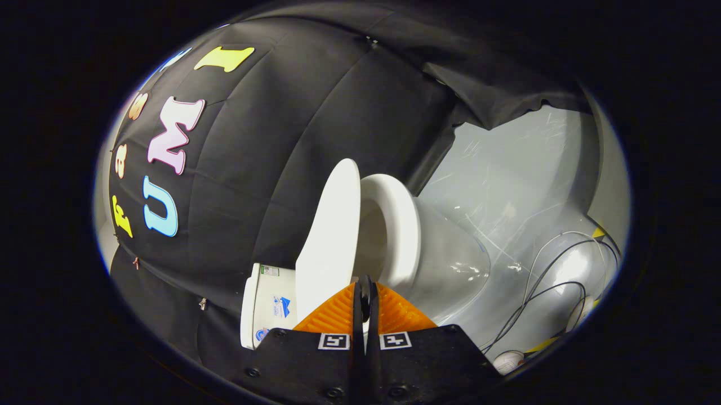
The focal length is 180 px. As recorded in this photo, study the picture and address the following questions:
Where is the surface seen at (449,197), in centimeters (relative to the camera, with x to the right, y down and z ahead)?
(33.0, -5.6, 67.5)

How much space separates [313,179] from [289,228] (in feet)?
0.84

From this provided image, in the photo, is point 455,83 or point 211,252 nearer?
point 455,83

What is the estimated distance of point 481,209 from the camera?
1.732ft

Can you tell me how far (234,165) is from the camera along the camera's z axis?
1.779 ft

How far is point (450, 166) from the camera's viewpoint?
730 millimetres

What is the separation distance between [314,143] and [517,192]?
2.343 ft

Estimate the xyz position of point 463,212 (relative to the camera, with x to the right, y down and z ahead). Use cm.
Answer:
(34.8, 1.2, 58.9)

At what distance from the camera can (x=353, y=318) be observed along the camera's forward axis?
88 millimetres

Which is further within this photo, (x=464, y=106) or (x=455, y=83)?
(x=464, y=106)

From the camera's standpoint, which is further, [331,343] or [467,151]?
[467,151]

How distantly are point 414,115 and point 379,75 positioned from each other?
249mm

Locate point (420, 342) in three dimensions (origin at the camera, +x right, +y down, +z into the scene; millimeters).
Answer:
(24, 67, 58)

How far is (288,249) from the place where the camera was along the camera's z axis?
77.0cm

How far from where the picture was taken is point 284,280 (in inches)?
18.79

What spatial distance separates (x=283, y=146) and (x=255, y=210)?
1.005 feet

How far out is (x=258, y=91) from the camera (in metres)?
0.44

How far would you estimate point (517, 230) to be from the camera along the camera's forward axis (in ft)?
1.30

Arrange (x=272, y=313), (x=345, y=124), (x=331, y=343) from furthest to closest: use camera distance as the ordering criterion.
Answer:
(x=345, y=124), (x=272, y=313), (x=331, y=343)

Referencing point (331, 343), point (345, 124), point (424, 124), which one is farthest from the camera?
point (424, 124)

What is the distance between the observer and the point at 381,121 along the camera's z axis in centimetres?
64.1

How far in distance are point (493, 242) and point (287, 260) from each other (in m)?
0.84

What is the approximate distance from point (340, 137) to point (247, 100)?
0.41 metres
